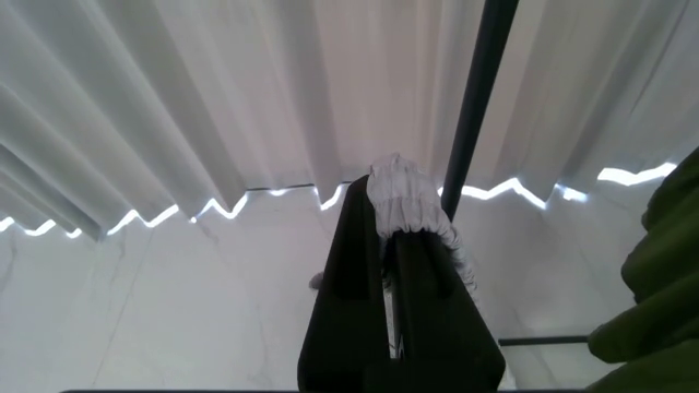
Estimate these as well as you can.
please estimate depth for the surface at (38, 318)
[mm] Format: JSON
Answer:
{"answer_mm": 1177}
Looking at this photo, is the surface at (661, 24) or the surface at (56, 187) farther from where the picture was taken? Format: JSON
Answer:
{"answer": "surface at (56, 187)"}
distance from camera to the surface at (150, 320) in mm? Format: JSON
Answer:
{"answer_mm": 1137}
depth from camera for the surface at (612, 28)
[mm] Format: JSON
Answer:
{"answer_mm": 861}
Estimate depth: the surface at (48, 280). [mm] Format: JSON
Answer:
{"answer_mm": 1260}
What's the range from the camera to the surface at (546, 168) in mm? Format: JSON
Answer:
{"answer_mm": 1230}
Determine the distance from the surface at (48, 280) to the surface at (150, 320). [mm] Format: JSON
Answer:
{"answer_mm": 464}
